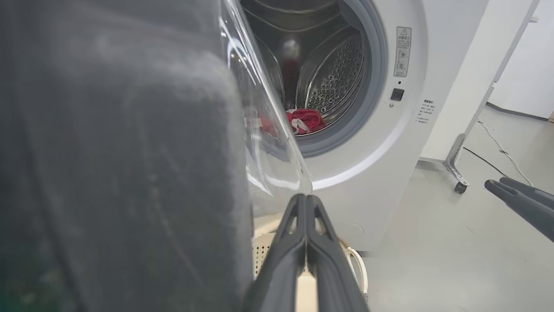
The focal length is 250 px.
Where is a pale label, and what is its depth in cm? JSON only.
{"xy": [403, 51], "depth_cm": 40.5}
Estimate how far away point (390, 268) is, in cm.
67.2
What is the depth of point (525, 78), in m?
2.309
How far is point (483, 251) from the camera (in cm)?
79.8
